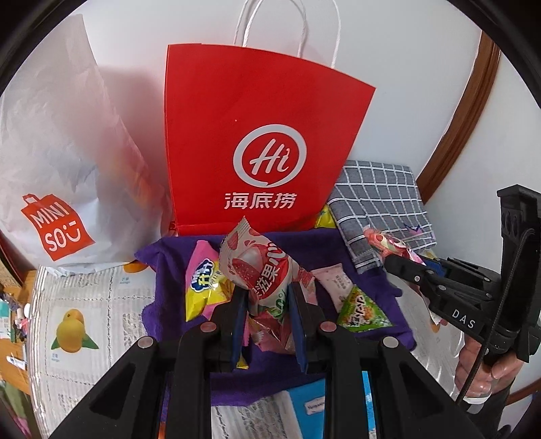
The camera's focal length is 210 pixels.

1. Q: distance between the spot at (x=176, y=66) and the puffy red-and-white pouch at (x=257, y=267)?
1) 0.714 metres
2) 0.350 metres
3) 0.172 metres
3
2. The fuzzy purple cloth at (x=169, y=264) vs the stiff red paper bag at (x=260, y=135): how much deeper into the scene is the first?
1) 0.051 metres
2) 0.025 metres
1
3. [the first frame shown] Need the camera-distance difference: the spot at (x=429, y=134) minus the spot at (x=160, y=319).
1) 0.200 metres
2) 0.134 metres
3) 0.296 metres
1
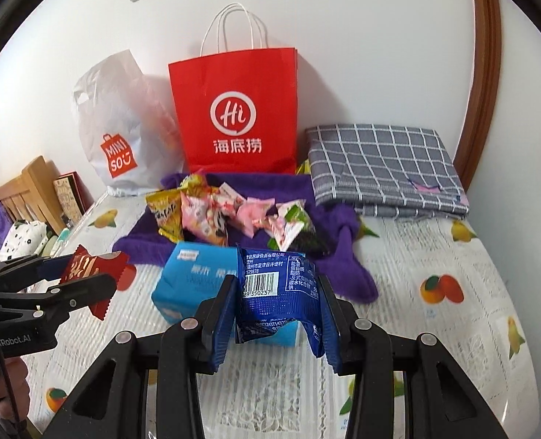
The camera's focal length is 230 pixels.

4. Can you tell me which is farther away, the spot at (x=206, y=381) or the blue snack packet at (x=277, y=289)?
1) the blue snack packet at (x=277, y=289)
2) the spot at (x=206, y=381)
2
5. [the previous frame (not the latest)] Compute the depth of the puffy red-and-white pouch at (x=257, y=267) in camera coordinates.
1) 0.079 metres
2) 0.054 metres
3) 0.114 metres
3
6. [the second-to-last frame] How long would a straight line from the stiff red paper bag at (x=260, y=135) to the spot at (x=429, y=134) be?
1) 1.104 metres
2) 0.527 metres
2
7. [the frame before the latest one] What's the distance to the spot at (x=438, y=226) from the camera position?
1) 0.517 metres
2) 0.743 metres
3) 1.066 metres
1
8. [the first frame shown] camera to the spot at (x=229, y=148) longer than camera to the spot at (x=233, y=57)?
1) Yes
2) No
1
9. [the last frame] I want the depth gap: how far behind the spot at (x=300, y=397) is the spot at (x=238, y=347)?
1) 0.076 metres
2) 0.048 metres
2
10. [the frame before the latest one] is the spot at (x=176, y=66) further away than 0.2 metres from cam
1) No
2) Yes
1
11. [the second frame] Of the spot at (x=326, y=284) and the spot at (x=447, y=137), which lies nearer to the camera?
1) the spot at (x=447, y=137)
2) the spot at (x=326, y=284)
2
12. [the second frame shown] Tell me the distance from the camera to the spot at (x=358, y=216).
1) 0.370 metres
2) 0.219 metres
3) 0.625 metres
1
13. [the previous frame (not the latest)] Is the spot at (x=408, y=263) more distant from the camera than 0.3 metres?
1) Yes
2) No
2
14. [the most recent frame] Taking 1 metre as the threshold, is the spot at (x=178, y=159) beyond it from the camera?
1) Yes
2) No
2
